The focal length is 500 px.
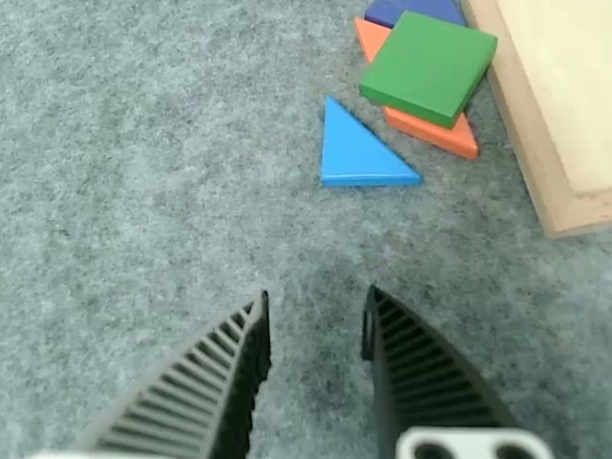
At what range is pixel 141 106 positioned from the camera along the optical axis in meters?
0.182

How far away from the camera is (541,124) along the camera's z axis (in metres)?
0.149

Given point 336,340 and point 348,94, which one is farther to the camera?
point 348,94

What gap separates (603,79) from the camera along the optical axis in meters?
0.155

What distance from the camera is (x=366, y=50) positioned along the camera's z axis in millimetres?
175

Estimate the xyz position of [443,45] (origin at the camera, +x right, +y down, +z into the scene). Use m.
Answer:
(0.045, -0.061, 0.163)

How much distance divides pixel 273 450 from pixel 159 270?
6.5 cm

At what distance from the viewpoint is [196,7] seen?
0.187 m

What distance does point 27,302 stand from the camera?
163 mm

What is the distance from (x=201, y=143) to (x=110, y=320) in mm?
66

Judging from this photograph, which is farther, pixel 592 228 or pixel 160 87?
pixel 160 87

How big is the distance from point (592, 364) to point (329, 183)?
0.091 metres

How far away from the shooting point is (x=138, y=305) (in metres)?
0.157

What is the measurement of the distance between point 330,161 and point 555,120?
0.071 m

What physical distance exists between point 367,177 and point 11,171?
129 mm

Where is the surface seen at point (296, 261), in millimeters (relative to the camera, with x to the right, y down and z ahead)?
(-3, 10, 156)

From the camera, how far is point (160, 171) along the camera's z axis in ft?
0.568

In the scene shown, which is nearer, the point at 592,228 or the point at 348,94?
the point at 592,228

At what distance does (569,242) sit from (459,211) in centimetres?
3.2

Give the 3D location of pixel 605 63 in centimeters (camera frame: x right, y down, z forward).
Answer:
(9.6, -5.3, 15.7)

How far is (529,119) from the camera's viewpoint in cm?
15.0
